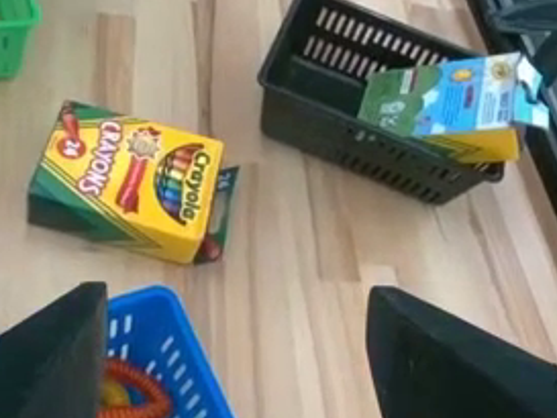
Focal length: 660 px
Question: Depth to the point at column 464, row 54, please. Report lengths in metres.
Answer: 0.461 m

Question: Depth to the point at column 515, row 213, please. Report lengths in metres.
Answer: 0.472 m

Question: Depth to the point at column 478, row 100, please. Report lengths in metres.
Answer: 0.409 m

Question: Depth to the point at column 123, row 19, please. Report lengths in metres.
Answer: 0.467 m

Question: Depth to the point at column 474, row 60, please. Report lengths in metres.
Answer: 0.431 m

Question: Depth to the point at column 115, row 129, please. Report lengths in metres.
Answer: 0.373 m

